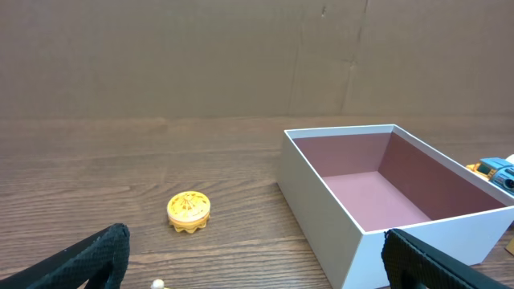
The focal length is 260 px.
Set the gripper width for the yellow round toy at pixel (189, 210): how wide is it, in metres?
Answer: Looks like 0.050 m.
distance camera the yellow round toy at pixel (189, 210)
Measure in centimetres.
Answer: About 31.1 cm.
